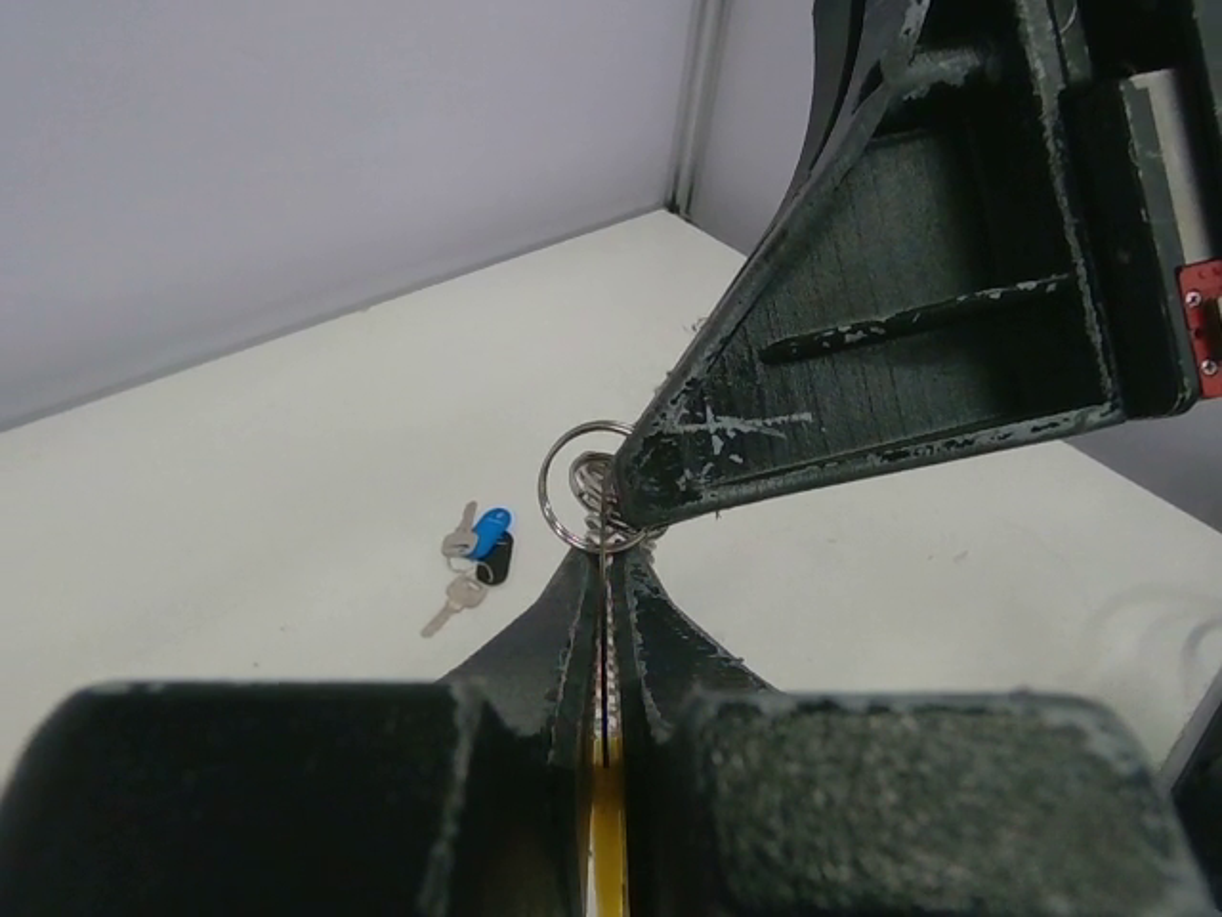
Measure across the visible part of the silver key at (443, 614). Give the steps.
Physical span ≈ 5.0 cm
Edges: (423, 635), (477, 581)
Apparent span = sqrt((477 - 423)^2 + (635 - 581)^2) = 76 px
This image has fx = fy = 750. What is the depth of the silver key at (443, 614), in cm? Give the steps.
Depth = focal length * physical span / apparent span = 750 * 5.0 / 76 = 49.3 cm
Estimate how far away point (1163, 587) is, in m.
0.55
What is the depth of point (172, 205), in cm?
57.7
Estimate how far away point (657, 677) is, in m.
0.08
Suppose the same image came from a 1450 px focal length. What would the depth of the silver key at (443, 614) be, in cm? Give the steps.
Depth = focal length * physical span / apparent span = 1450 * 5.0 / 76 = 95.4 cm
